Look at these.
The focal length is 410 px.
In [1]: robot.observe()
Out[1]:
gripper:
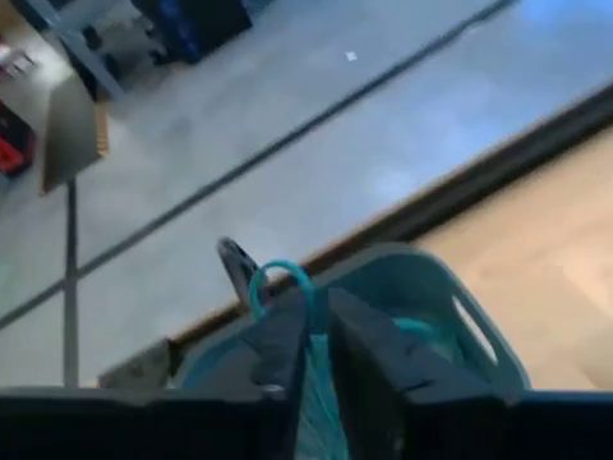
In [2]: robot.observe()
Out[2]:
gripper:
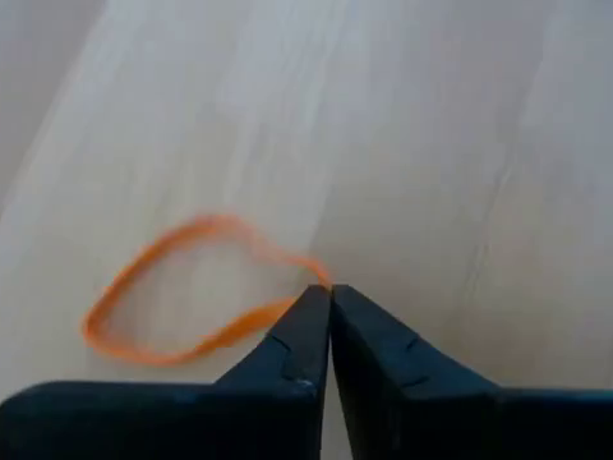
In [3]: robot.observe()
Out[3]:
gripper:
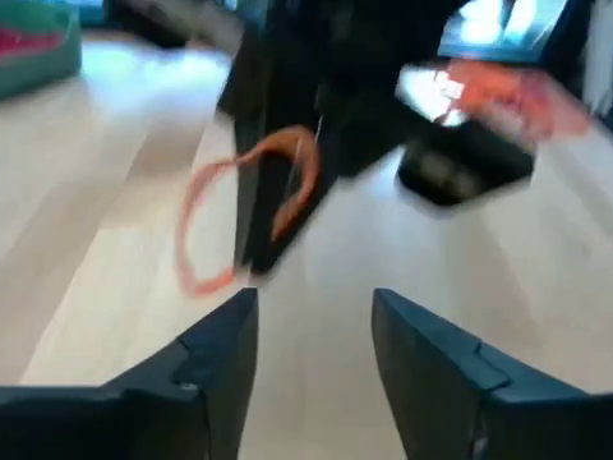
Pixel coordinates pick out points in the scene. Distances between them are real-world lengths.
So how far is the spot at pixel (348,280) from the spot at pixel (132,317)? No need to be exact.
Approximately 0.13 metres.

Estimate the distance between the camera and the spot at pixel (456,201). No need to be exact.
Approximately 0.20 metres.

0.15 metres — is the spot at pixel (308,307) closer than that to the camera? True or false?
False.

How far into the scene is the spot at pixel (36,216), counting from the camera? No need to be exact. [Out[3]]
Approximately 0.26 metres.

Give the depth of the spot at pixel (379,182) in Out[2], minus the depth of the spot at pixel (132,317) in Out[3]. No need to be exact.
-0.10 metres.

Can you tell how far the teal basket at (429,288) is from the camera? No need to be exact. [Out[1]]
Approximately 0.21 metres.

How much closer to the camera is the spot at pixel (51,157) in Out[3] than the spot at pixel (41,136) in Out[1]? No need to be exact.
2.14 metres.

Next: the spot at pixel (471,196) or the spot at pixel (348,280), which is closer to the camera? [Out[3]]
The spot at pixel (471,196).

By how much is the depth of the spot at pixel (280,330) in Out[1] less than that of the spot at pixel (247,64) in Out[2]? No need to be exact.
0.05 metres.

